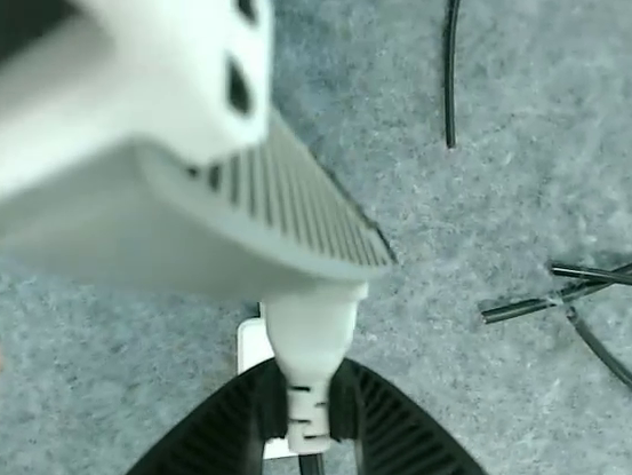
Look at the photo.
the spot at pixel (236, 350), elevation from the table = 0.0 centimetres
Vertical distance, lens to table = 19.6 centimetres
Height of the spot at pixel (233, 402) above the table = 8.7 centimetres
